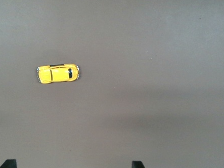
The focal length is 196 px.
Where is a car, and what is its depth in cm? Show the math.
Location: (58, 74)
Endpoints: (37, 75), (79, 71)
Span in the image = √((79 − 37)² + (75 − 71)²) = 42 px
Physical span ≈ 11.2 cm
Depth = focal length × physical span ÷ span in the image = 196 × 11.2 ÷ 42 = 52.3 cm
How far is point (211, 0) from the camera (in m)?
0.514
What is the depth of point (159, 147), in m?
0.603
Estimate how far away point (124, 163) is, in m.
0.611
